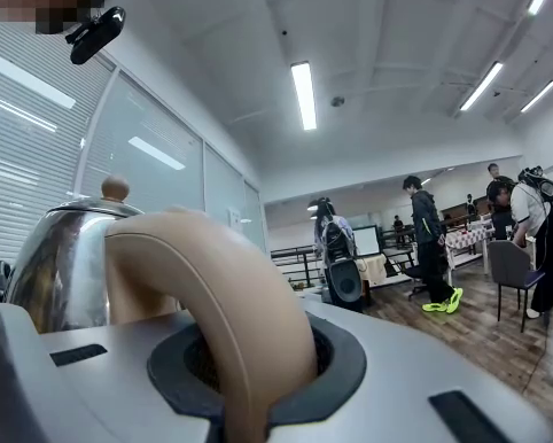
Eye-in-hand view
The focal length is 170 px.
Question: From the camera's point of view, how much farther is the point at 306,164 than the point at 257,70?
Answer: ~1.73 meters

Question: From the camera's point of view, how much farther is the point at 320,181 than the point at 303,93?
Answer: ~1.91 meters

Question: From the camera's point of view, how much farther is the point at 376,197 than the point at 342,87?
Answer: ~2.92 meters

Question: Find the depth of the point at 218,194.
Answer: ~1.92 meters

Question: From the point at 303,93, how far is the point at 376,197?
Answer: ~4.98 meters

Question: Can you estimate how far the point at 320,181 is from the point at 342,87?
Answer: ~1.97 meters

